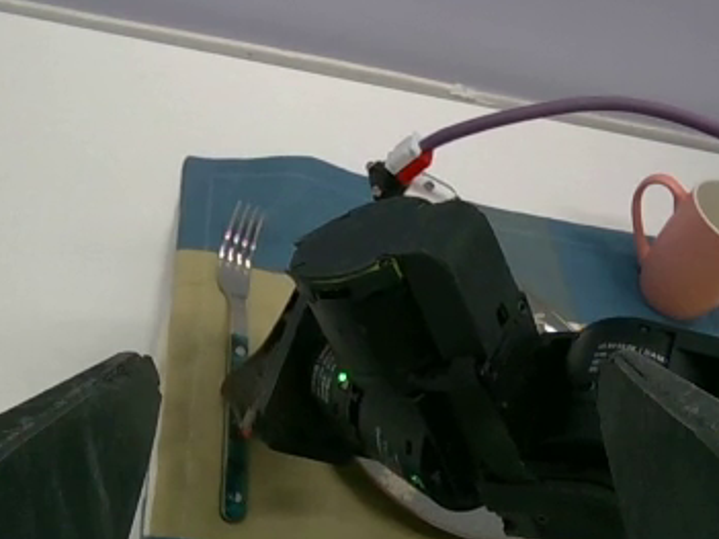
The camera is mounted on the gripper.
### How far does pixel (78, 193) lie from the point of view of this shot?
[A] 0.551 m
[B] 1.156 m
A

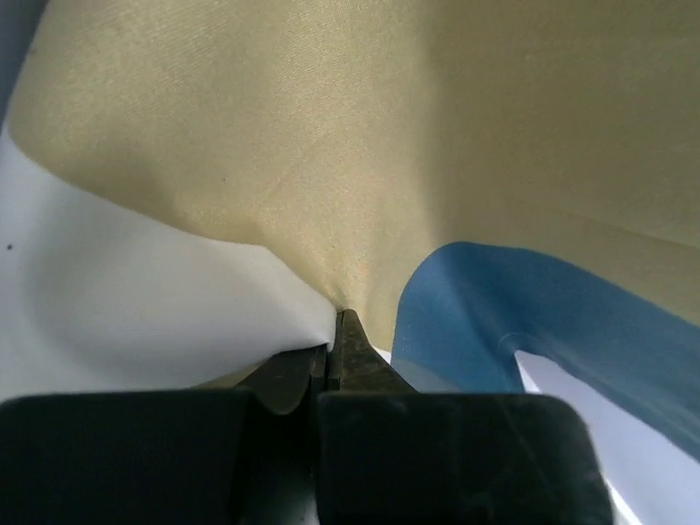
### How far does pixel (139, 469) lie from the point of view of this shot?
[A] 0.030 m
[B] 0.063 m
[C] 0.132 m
A

